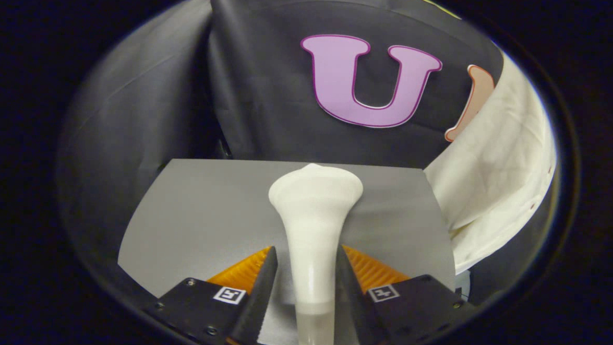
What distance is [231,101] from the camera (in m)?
0.416

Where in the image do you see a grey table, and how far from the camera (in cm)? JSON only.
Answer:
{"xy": [202, 214], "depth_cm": 21.5}

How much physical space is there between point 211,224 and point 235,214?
0.133ft

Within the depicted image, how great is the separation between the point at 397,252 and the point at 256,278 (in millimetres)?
168

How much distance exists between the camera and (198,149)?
447 millimetres

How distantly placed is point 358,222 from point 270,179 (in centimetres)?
15.0

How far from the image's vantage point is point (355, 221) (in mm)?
204

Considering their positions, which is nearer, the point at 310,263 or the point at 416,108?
the point at 310,263

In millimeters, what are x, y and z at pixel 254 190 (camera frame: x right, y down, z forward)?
(-79, 30, 249)

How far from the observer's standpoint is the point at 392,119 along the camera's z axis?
0.427m

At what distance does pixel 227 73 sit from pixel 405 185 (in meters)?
0.503

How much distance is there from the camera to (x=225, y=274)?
8.2 centimetres

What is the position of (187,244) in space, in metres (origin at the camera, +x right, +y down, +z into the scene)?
(-0.169, 0.113, 0.175)

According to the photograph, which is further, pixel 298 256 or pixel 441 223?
pixel 441 223

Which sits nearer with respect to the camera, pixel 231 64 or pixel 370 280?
pixel 370 280

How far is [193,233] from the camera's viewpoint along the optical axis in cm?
19.0

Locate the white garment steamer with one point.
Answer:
[313,214]

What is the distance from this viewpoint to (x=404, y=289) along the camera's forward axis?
53 mm

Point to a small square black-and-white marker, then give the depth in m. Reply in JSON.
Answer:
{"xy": [230, 294], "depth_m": 0.055}

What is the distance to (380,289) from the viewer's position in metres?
0.059
